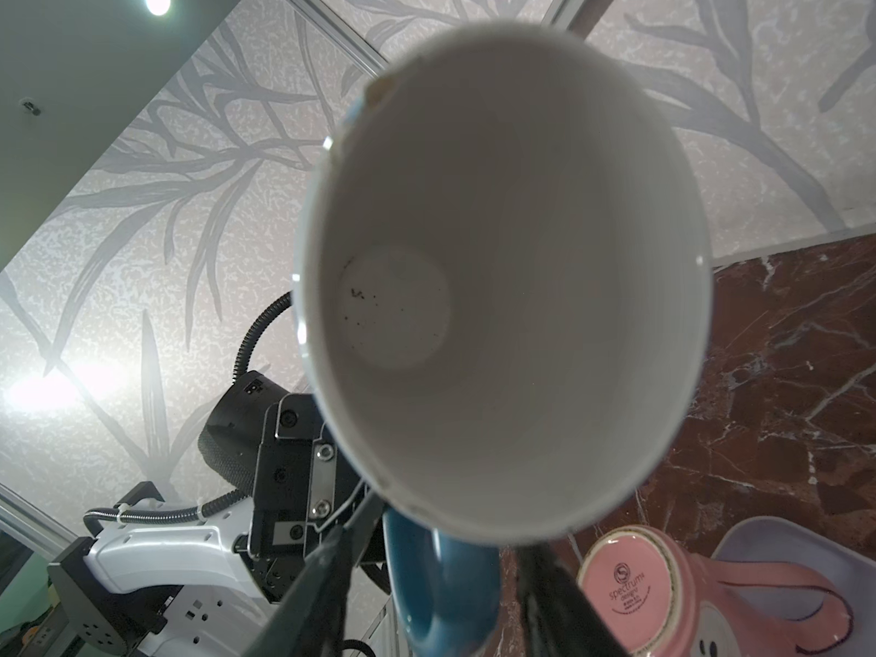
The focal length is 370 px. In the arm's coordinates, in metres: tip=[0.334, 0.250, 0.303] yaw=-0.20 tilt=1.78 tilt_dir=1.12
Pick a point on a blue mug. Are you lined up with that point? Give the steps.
Blue mug: pixel (455, 612)
Spot straight below the gripper: (424, 542)
Offset right in the picture ≈ 0.001 m
Offset up in the picture ≈ -0.015 m
Picture right, in the arm's axes = (cos(yaw), sin(yaw)) = (cos(-0.20), sin(-0.20)) = (0.980, -0.199)
Picture up, in the arm's axes = (-sin(yaw), cos(yaw)) = (0.199, 0.980)
Move = offset right × picture right + offset up × picture up = 0.001 × (0.980, -0.199) + (-0.015) × (0.199, 0.980) = (-0.002, -0.015) m
New position = tip + move = (0.334, 0.250) + (-0.002, -0.015) = (0.332, 0.235) m
Distance to move = √((-0.002)² + (-0.015)²) = 0.015 m
Lined up (within 0.02 m)? 0.015 < 0.02, so yes
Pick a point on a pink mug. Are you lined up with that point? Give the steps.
Pink mug: pixel (663, 596)
Spot straight below the gripper: (424, 542)
Offset right in the picture ≈ 0.006 m
Offset up in the picture ≈ 0.106 m (measured in the arm's xy plane; from this camera angle, the point appears below the landing spot)
Picture right, in the arm's axes = (cos(yaw), sin(yaw)) = (cos(-0.20), sin(-0.20)) = (0.980, -0.199)
Picture up, in the arm's axes = (-sin(yaw), cos(yaw)) = (0.199, 0.980)
Move = offset right × picture right + offset up × picture up = 0.006 × (0.980, -0.199) + 0.106 × (0.199, 0.980) = (0.027, 0.103) m
New position = tip + move = (0.334, 0.250) + (0.027, 0.103) = (0.361, 0.353) m
Distance to move = √(0.027² + 0.103²) = 0.106 m
Lined up (within 0.02 m)? 0.106 ≥ 0.02, so no
